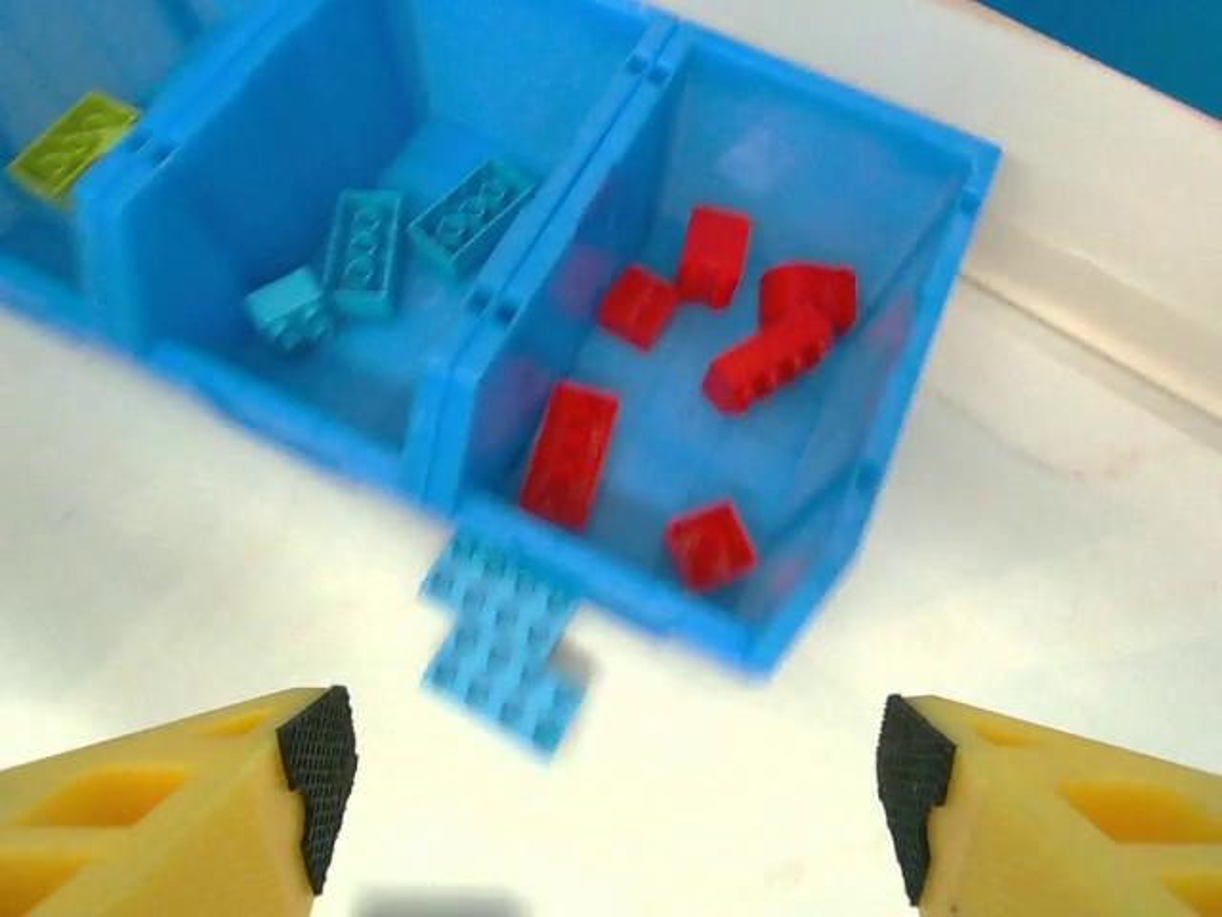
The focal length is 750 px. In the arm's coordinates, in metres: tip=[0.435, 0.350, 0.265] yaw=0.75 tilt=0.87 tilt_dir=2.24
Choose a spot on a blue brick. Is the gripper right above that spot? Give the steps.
Blue brick: pixel (461, 230)
Going straight down, the gripper lands at: (562, 757)
Error right in the image ≈ -0.060 m
Error up in the image ≈ 0.254 m
Image right, in the arm's axes = (cos(yaw), sin(yaw)) = (cos(0.75), sin(0.75)) = (0.732, 0.682)
Image up, in the arm's axes = (-sin(yaw), cos(yaw)) = (-0.682, 0.732)
Move = error right × image right + error up × image up = -0.060 × (0.732, 0.682) + 0.254 × (-0.682, 0.732) = (-0.217, 0.145) m
Target = tip + move = (0.435, 0.350) + (-0.217, 0.145) = (0.218, 0.495) m
Distance to move = √((-0.217)² + 0.145²) = 0.261 m
Lined up (within 0.02 m)? 0.261 ≥ 0.02, so no
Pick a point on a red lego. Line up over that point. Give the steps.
Red lego: pixel (579, 421)
Going straight down, the gripper lands at: (562, 757)
Error right in the image ≈ 0.003 m
Error up in the image ≈ 0.147 m
Image right, in the arm's axes = (cos(yaw), sin(yaw)) = (cos(0.75), sin(0.75)) = (0.732, 0.682)
Image up, in the arm's axes = (-sin(yaw), cos(yaw)) = (-0.682, 0.732)
Move = error right × image right + error up × image up = 0.003 × (0.732, 0.682) + 0.147 × (-0.682, 0.732) = (-0.098, 0.110) m
Target = tip + move = (0.435, 0.350) + (-0.098, 0.110) = (0.337, 0.460) m
Distance to move = √((-0.098)² + 0.110²) = 0.147 m
Lined up before moving (within 0.02 m)? 0.147 ≥ 0.02, so no
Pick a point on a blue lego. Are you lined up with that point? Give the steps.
Blue lego: pixel (367, 237)
Going straight down, the gripper lands at: (562, 757)
Error right in the image ≈ -0.107 m
Error up in the image ≈ 0.246 m
Image right, in the arm's axes = (cos(yaw), sin(yaw)) = (cos(0.75), sin(0.75)) = (0.732, 0.682)
Image up, in the arm's axes = (-sin(yaw), cos(yaw)) = (-0.682, 0.732)
Move = error right × image right + error up × image up = -0.107 × (0.732, 0.682) + 0.246 × (-0.682, 0.732) = (-0.246, 0.107) m
Target = tip + move = (0.435, 0.350) + (-0.246, 0.107) = (0.189, 0.457) m
Distance to move = √((-0.246)² + 0.107²) = 0.268 m
Lined up (within 0.02 m)? 0.268 ≥ 0.02, so no
